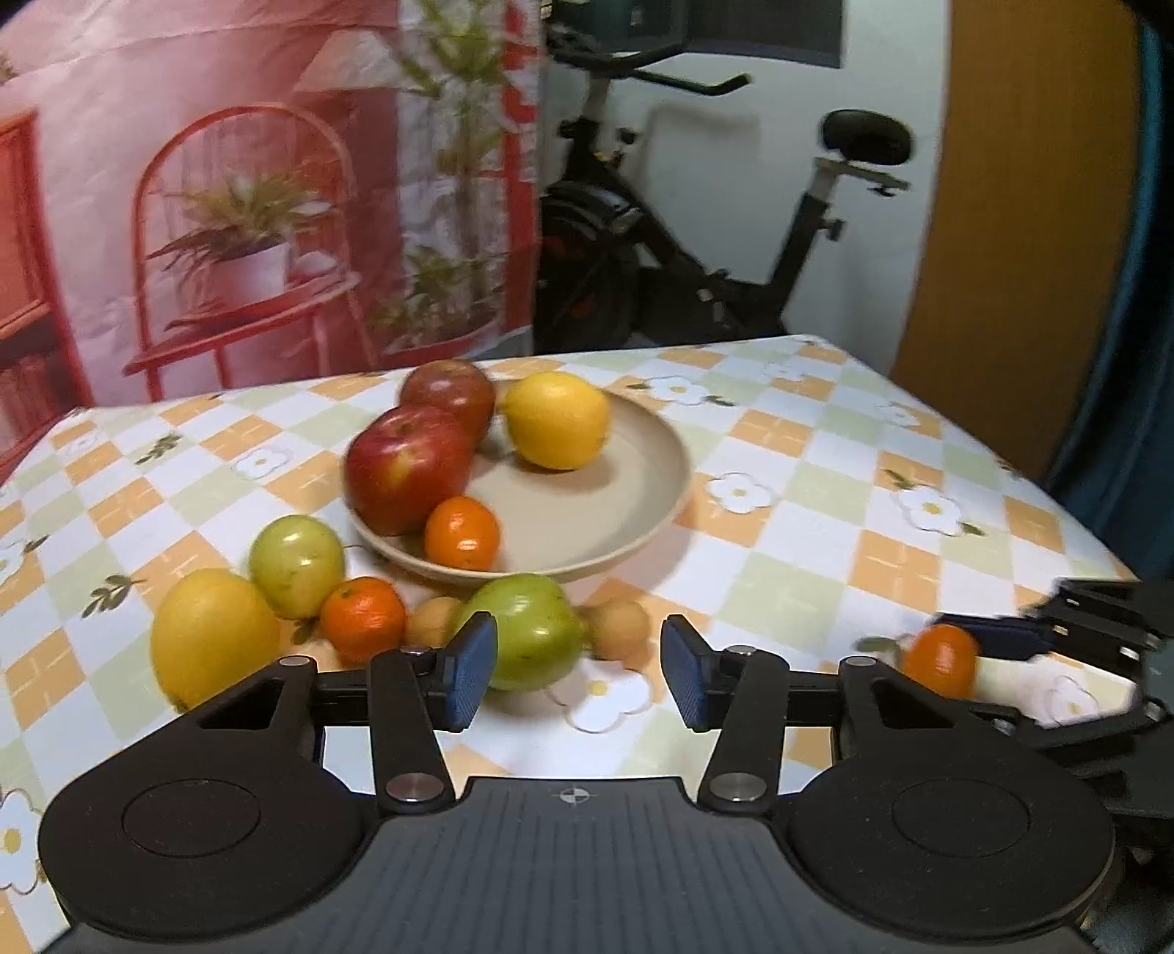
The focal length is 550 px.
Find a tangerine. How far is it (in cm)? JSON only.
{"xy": [365, 617], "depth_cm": 20.3}
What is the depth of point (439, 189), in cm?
94.7
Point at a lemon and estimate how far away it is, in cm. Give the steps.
Pixel: (556, 415)
Edge pixels: (502, 402), (606, 437)
Size in the image = √((606 − 502)² + (437 − 402)²) = 110 px
Real size ≈ 6.2 cm
Distance from the camera = focal length × real size / size in the image = 550 × 6.2 / 110 = 31.0 cm
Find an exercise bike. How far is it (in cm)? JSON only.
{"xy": [596, 296], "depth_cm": 131.2}
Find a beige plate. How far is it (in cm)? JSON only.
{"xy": [572, 525], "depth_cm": 28.9}
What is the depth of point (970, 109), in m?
0.457
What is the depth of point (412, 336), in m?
1.061
